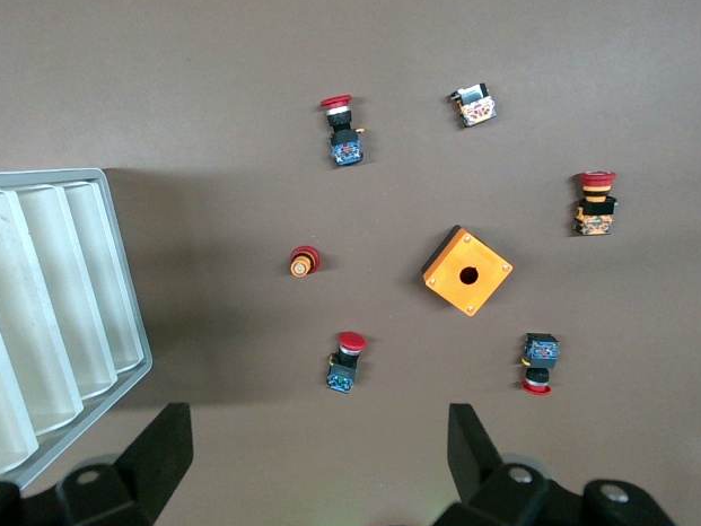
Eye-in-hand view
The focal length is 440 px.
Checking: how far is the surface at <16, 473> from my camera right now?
0.404 meters

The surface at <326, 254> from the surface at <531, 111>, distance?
0.307 meters

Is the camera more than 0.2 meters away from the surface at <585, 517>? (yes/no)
no

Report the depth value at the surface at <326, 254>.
0.580 meters

